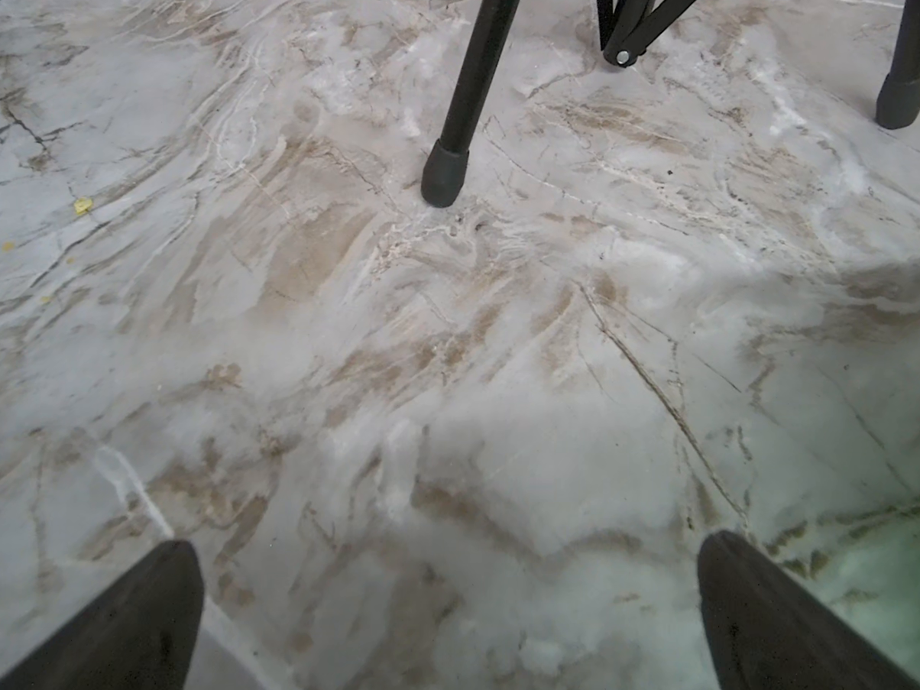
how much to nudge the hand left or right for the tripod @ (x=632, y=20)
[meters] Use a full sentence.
The left/right displacement of the tripod @ (x=632, y=20) relative to the tool tip is 0.093 meters to the right.
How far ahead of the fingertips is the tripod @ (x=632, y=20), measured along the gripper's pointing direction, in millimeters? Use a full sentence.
Counting only the direction the gripper points, the tripod @ (x=632, y=20) is ahead of the jaw tips by 220 millimeters.
